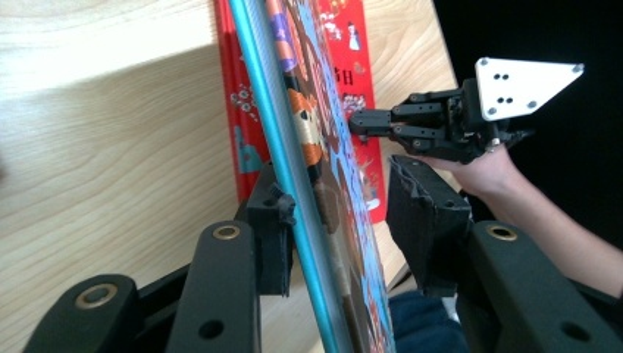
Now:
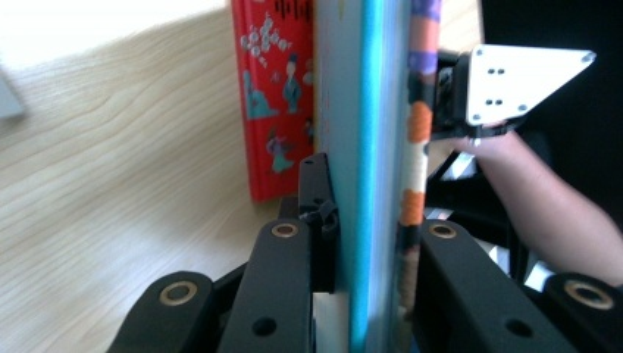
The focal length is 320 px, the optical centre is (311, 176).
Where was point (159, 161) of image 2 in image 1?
[146, 220]
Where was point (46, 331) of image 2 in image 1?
out of view
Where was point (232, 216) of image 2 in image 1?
hidden
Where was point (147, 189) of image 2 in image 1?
[131, 252]
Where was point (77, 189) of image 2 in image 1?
[50, 254]
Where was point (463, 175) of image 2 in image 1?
hidden
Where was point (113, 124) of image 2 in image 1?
[98, 182]
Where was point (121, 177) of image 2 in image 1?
[102, 239]
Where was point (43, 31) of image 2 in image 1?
[32, 92]
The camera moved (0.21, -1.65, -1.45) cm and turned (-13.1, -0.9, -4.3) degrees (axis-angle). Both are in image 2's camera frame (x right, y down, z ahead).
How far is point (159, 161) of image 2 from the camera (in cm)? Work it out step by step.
In image 1: (146, 220)
Lens distortion: small
With the camera's turn undone = (146, 220) rotated by (13.1, 0.9, 4.3) degrees = (152, 134)
Shift in y = 134 - 161 = -27 px
Pixels from centre = 134 - 176 = -42 px
Depth = (focal length * move down - pixels from centre * move ahead) / shift = (320 * (-1.65) - (-42) * (-1.45)) / (-27) = (-528 - 60.9) / (-27) = -588.9 / (-27) = 21.8 cm
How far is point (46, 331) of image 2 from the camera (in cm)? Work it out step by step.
In image 1: out of view, so can't triangulate
Depth by eye: about 20.3 cm
